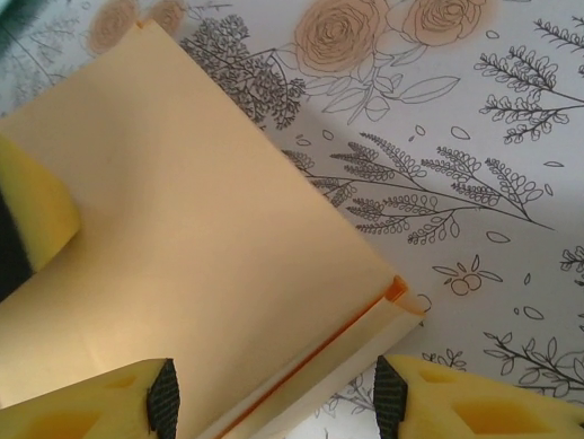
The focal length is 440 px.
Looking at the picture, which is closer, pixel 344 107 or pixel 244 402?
pixel 244 402

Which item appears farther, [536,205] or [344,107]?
[344,107]

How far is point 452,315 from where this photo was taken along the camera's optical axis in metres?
0.14

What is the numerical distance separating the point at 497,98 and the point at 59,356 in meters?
0.16

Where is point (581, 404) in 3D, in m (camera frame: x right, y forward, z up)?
(0.076, 0.119, -0.049)

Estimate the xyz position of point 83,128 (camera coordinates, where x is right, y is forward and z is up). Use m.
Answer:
(-0.075, 0.154, 0.033)

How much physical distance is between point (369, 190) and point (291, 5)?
9.7 centimetres

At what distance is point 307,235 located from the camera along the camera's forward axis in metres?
0.12

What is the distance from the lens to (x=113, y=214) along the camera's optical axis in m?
0.14

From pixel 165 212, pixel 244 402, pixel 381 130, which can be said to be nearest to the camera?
pixel 244 402

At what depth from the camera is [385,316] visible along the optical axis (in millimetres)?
112

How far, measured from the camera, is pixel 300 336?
0.11 metres

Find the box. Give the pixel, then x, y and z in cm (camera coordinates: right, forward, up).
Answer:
(191,222), at (-2.9, 12.7, -0.1)

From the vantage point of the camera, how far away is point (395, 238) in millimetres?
150

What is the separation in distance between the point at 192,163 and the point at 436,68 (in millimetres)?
93

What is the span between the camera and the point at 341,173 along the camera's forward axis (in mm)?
165

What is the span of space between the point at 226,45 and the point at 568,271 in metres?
0.17

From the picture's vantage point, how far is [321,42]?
182 millimetres
